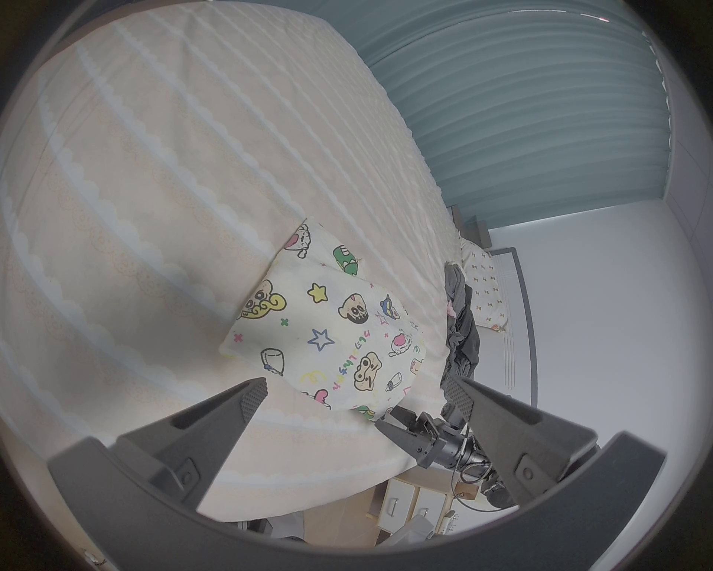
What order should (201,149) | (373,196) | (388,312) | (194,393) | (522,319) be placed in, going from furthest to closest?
1. (522,319)
2. (373,196)
3. (388,312)
4. (201,149)
5. (194,393)

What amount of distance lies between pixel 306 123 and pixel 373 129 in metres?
0.325

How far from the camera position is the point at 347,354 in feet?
0.679

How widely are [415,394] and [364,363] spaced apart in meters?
0.310

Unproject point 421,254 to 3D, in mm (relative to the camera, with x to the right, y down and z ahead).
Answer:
(210, -99, 592)

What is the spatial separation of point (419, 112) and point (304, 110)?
1179 mm

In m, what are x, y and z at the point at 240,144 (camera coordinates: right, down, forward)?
(-0.139, -0.170, 0.178)

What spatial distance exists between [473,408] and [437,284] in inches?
26.59

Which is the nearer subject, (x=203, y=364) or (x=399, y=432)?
(x=203, y=364)

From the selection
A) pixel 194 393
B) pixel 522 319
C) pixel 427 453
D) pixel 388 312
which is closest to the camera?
pixel 194 393

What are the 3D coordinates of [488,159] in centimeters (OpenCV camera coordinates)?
(97.8, -92.7, 107.9)

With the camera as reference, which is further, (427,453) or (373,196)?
(373,196)

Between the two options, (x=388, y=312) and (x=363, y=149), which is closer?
(x=388, y=312)

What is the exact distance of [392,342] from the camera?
0.865 ft

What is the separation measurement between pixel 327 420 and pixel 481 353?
1340 millimetres

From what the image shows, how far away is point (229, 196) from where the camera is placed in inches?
6.60

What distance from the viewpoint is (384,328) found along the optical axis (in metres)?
0.256

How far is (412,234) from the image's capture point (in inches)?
21.96

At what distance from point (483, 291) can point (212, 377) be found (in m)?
1.463

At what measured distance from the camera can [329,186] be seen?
0.297 metres

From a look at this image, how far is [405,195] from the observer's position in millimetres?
576

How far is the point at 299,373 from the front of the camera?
172 millimetres

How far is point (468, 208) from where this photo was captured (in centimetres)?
159.1
